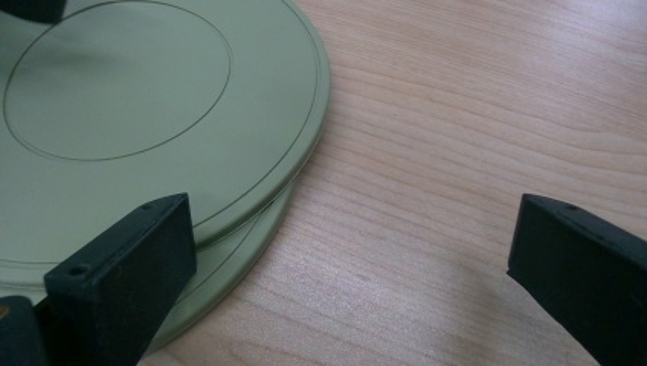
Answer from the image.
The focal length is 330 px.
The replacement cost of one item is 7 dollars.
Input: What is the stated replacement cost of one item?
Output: 7 dollars
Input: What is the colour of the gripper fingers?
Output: Very dark, almost black.
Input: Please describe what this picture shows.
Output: Two round, flat objects, one resting on the other, lie on a wood-grain surface, with dark gripper fingers visible at the edges of the view.
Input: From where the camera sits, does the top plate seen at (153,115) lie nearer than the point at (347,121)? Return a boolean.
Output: true
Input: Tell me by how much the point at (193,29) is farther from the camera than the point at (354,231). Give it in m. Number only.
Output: 0.024
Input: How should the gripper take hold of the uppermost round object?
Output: Grip it gently by the rim.
